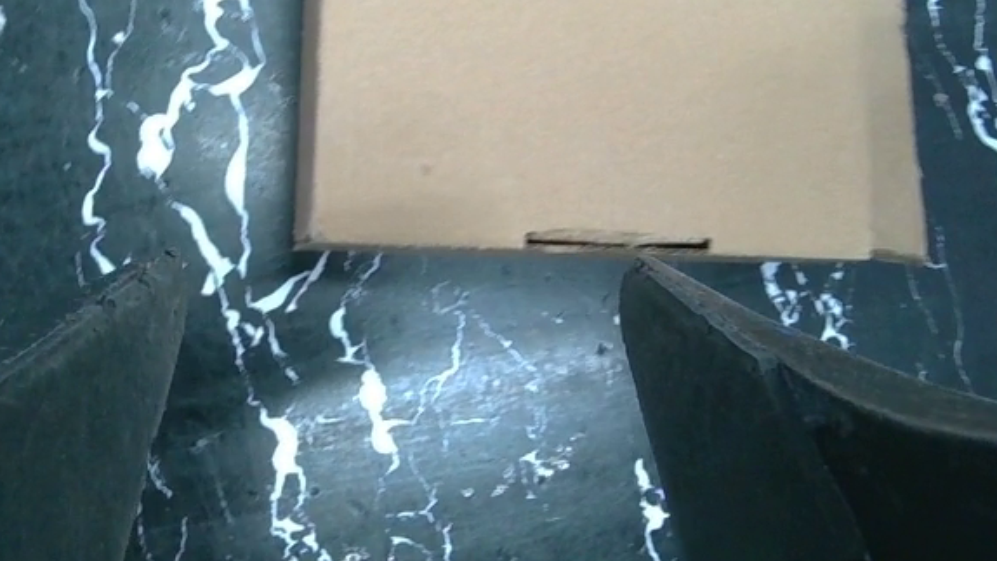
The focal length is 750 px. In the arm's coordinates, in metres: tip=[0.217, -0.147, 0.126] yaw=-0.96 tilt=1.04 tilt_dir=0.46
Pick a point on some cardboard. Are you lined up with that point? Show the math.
Cardboard: pixel (607, 73)
Going straight down, the gripper lands at: (322, 278)
Gap right in the picture ≈ 0.075 m
Gap up in the picture ≈ 0.060 m
Picture right, in the arm's axes = (cos(yaw), sin(yaw)) = (cos(-0.96), sin(-0.96)) = (0.574, -0.819)
Picture up, in the arm's axes = (-sin(yaw), cos(yaw)) = (0.819, 0.574)
Move = gap right × picture right + gap up × picture up = 0.075 × (0.574, -0.819) + 0.060 × (0.819, 0.574) = (0.092, -0.027) m
Goal = tip + move = (0.217, -0.147) + (0.092, -0.027) = (0.309, -0.174) m
Distance to move = √(0.092² + (-0.027)²) = 0.096 m
Lined up (within 0.02 m)? 0.096 ≥ 0.02, so no
